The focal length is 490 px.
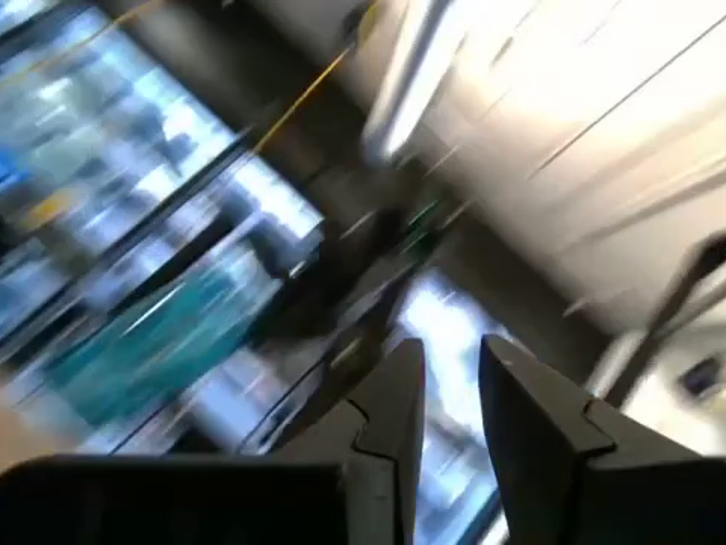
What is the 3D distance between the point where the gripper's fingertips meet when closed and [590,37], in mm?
2250

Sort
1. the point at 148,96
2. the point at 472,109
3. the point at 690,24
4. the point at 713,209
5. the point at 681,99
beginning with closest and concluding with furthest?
the point at 690,24 < the point at 681,99 < the point at 713,209 < the point at 472,109 < the point at 148,96

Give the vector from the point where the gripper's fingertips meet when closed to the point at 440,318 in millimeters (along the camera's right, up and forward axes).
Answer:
(448, -254, 2772)

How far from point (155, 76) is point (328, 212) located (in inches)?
52.05

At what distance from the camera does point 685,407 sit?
2.327 m

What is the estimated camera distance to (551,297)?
312.5cm

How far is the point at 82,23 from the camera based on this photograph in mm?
2976

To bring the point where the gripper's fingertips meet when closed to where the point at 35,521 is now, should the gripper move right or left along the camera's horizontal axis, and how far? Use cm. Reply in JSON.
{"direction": "left", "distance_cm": 4.2}

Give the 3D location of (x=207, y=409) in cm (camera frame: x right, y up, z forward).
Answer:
(-68.3, -60.8, 221.3)

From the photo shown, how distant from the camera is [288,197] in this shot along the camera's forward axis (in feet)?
9.691

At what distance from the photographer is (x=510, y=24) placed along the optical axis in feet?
6.899

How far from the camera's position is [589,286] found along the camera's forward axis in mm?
2965

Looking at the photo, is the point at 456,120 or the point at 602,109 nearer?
the point at 602,109

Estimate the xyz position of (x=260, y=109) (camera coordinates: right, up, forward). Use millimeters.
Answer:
(-626, 1007, 3089)

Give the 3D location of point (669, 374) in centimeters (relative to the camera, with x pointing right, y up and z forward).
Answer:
(160.4, -53.5, 243.8)

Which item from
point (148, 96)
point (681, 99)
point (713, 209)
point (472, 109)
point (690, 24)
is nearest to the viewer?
point (690, 24)

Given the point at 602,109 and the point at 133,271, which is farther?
the point at 133,271

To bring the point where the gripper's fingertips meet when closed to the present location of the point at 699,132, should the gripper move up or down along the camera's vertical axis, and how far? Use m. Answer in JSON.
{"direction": "up", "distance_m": 0.590}

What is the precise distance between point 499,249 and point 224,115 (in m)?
1.890

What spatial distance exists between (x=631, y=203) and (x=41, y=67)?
3275mm

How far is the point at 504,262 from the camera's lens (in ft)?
10.146

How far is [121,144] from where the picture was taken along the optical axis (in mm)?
2872

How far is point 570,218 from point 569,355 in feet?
3.047

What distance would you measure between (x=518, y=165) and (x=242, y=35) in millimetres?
1943

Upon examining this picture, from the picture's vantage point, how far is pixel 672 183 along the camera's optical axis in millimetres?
2125

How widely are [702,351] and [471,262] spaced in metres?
1.325

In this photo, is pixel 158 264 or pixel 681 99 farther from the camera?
pixel 158 264
